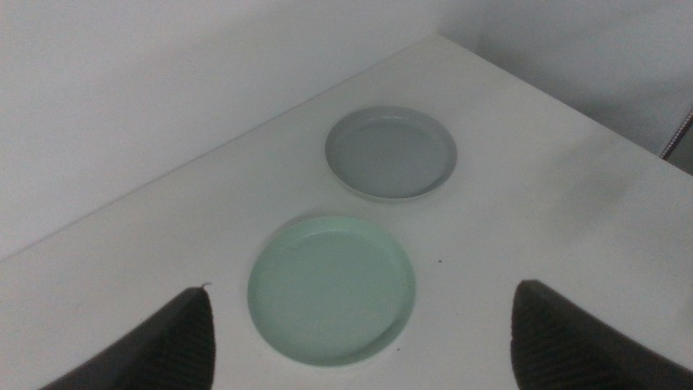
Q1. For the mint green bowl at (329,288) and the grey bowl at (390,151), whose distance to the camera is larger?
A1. the grey bowl

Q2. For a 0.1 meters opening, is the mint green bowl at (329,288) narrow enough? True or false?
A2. false

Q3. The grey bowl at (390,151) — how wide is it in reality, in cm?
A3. 19.0 centimeters

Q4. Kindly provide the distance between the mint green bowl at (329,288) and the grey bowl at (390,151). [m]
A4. 0.249 meters

